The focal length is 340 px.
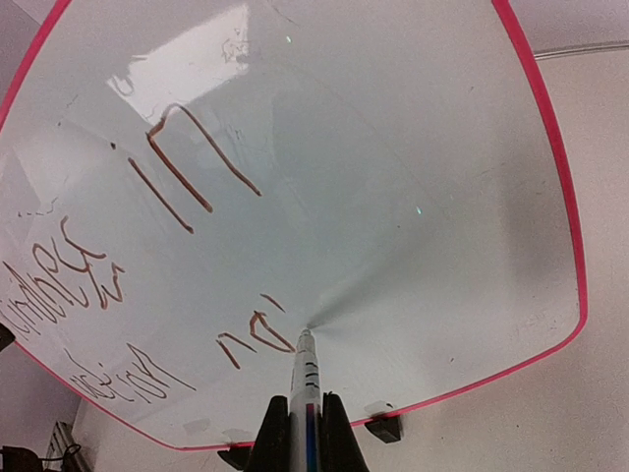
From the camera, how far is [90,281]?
0.17 metres

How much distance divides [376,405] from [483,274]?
128mm

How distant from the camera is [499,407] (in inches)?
7.48

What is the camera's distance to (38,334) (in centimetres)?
21.6

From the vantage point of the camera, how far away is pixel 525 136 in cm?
10.4

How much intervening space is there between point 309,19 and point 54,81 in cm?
10.7

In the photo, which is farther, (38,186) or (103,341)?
(103,341)

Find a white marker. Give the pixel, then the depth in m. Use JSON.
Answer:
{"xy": [306, 393], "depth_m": 0.097}

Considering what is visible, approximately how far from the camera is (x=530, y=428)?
0.17 meters

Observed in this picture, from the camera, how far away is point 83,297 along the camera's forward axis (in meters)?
0.18

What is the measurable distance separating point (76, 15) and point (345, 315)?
179mm

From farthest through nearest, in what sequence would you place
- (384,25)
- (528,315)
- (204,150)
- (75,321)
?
(75,321)
(528,315)
(204,150)
(384,25)

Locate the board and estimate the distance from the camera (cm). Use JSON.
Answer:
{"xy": [423, 197], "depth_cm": 12.3}

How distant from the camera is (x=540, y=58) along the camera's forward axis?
1.044ft

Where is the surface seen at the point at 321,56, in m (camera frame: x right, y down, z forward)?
(0.005, -0.058, 0.098)

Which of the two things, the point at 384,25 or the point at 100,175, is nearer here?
the point at 384,25

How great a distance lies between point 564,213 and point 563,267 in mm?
33

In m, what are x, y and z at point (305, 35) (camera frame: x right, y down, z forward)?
(-0.001, -0.064, 0.095)

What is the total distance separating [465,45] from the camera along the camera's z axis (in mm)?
90
